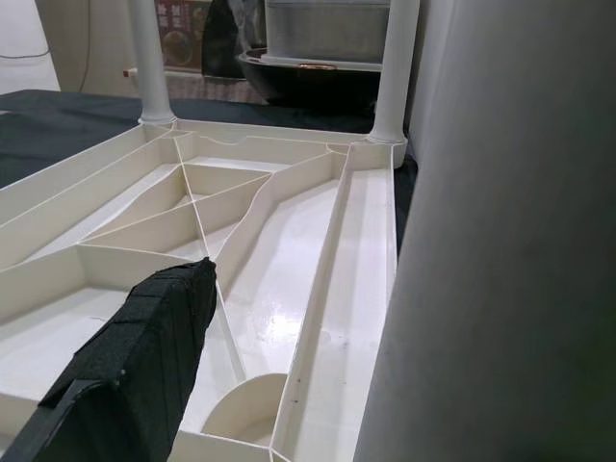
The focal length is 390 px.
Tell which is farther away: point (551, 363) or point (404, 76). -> point (404, 76)
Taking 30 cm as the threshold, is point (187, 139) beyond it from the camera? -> Yes
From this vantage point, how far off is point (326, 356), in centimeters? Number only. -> 19.5
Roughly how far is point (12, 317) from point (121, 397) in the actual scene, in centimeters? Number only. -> 19.8
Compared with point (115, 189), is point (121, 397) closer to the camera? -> Yes
